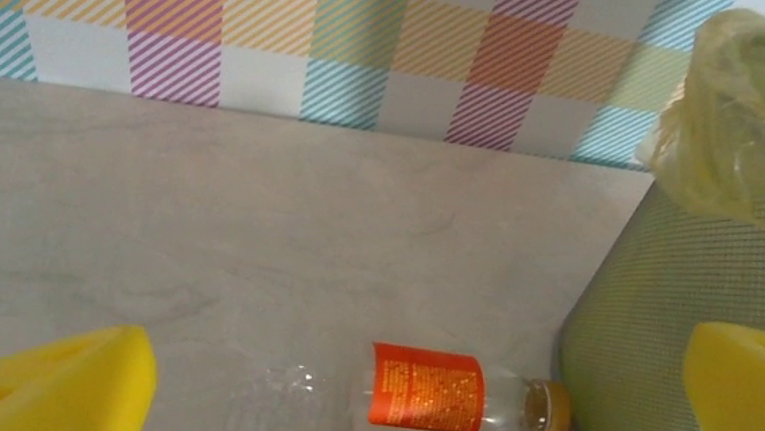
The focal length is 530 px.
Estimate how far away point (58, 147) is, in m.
0.477
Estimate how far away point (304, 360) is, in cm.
39.0
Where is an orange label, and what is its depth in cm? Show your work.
Position in the image: (427, 391)
Endpoints: (423, 428), (431, 352)
Apparent size = sqrt((431 - 423)^2 + (428 - 352)^2) = 76 px
Actual size ≈ 4.6 cm
Distance from the camera = focal length * actual size / apparent size = 530 * 4.6 / 76 = 32.1 cm
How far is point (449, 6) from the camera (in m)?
0.535
